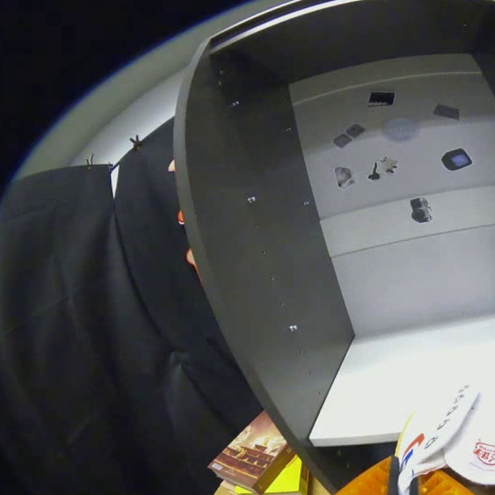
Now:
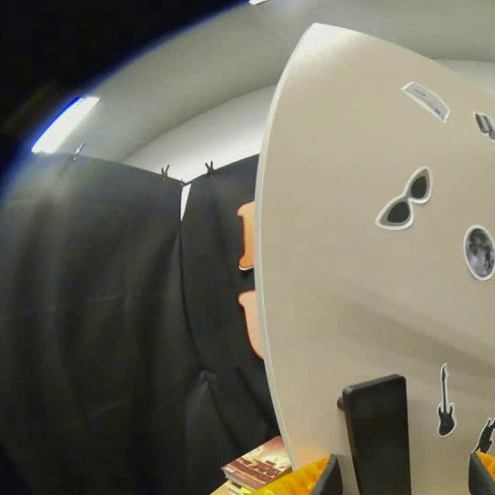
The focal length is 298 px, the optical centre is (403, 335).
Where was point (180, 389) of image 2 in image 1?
[154, 381]
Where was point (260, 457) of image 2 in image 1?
[248, 442]
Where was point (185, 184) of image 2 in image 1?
[114, 165]
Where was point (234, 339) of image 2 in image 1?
[196, 306]
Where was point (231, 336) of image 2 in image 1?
[192, 303]
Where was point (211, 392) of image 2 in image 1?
[187, 375]
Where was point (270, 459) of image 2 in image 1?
[260, 443]
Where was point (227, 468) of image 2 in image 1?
[213, 464]
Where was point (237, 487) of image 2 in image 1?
[233, 486]
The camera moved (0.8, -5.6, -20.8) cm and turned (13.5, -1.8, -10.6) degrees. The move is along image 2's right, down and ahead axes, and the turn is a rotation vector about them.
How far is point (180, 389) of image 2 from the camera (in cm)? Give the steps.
Match in image 1: (154, 381)
Lens distortion: too large to triangulate
Depth by eye ≈ 103.2 cm
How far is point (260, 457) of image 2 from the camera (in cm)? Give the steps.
Match in image 1: (248, 442)
Lens distortion: too large to triangulate
Depth by eye ≈ 79.8 cm
